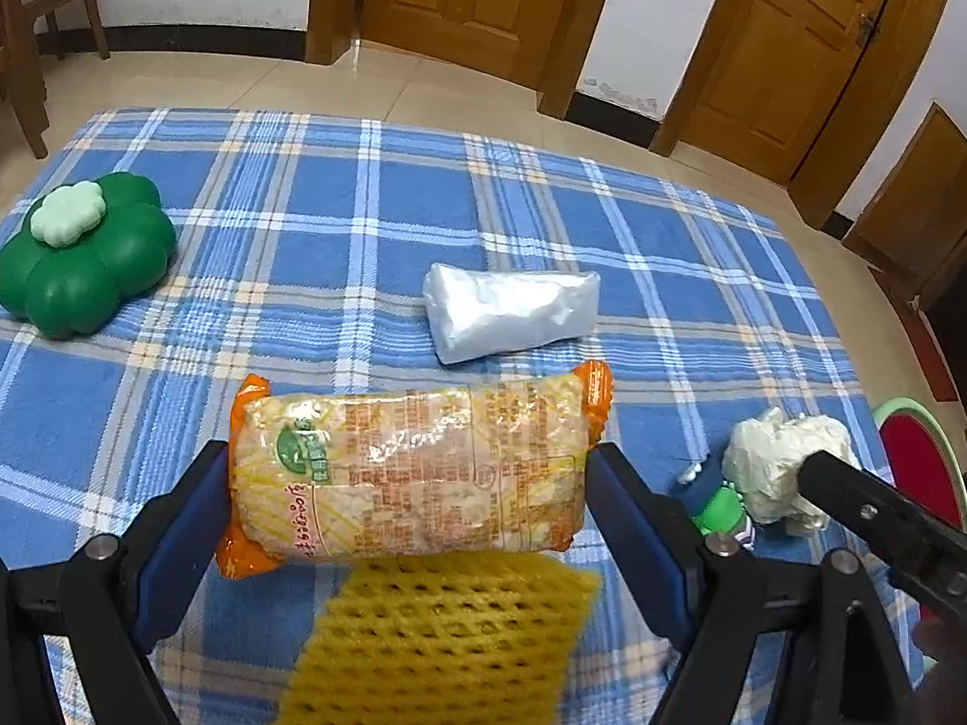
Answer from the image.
Depth estimate for the blue plaid tablecloth near (306, 238), please.
Options: 0.47 m | 0.68 m | 0.32 m | 0.22 m
Answer: 0.22 m
would the white plastic bag near (508, 312) be more than 0.06 m across
Options: Yes | No
Answer: No
closer one? the orange-ended noodle packet near (415, 476) / the green clover-shaped container near (84, 262)
Options: the orange-ended noodle packet | the green clover-shaped container
Answer: the orange-ended noodle packet
